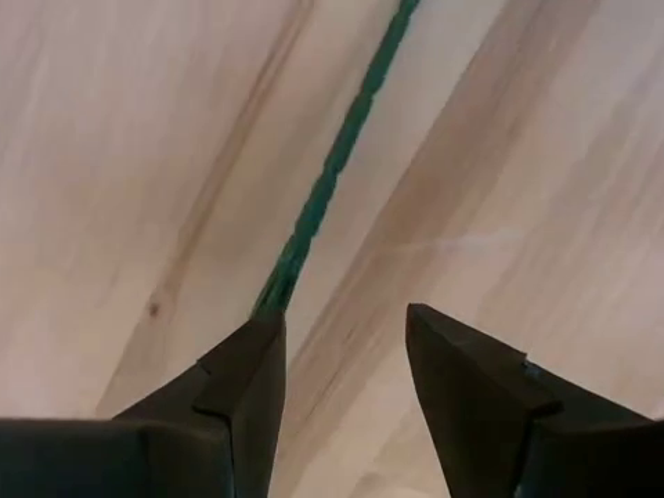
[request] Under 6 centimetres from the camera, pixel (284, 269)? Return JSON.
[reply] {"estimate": false}
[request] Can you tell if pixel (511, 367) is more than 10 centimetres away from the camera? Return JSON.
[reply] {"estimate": false}
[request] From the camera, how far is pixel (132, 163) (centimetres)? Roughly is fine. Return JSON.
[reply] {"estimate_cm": 11}
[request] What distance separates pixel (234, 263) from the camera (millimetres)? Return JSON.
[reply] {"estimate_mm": 127}
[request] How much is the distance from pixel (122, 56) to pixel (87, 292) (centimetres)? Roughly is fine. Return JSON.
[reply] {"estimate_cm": 6}
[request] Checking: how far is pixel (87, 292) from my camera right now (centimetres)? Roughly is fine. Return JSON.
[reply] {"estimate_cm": 12}
